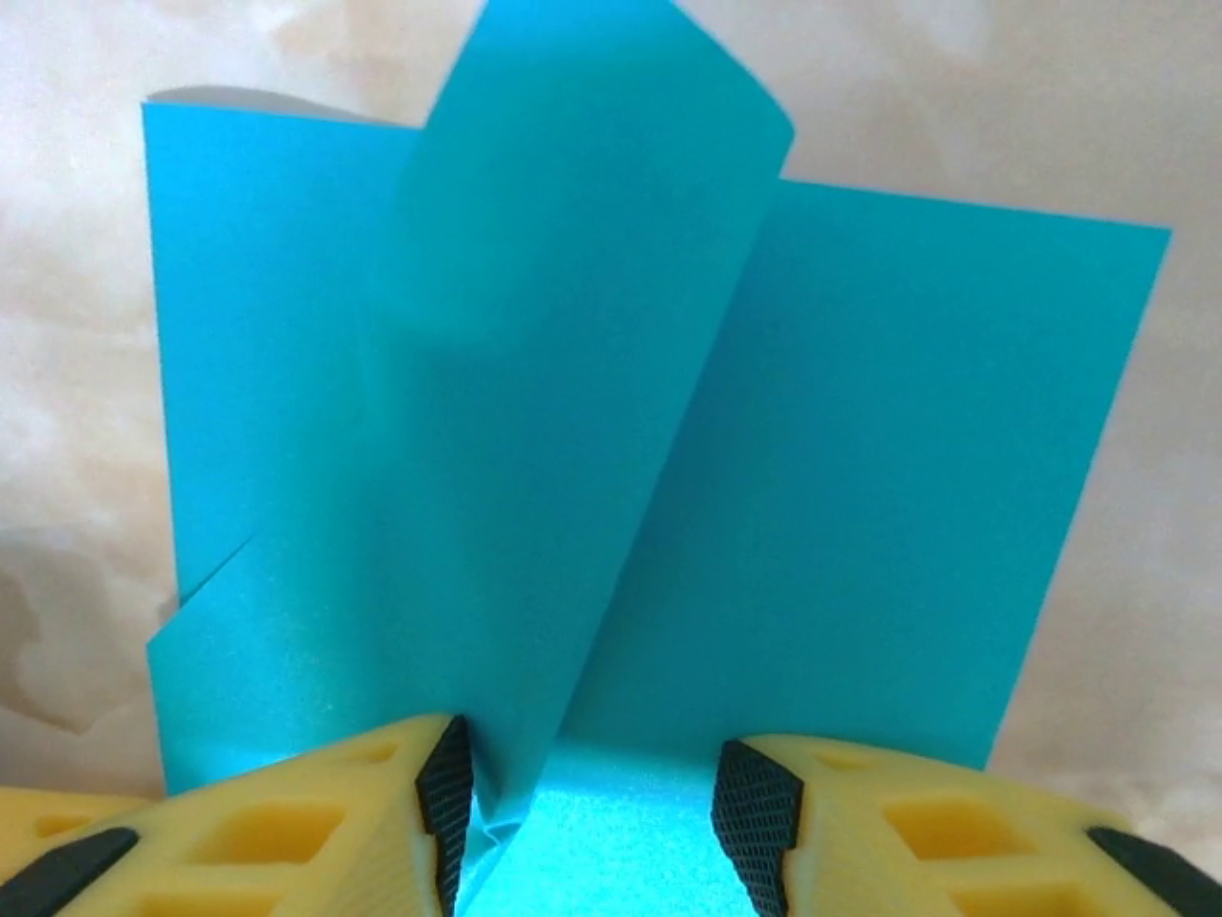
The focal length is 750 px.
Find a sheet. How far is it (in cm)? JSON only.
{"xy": [917, 459], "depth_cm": 7.0}
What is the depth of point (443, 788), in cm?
8.6
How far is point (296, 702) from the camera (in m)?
0.091
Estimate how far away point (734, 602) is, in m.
0.078
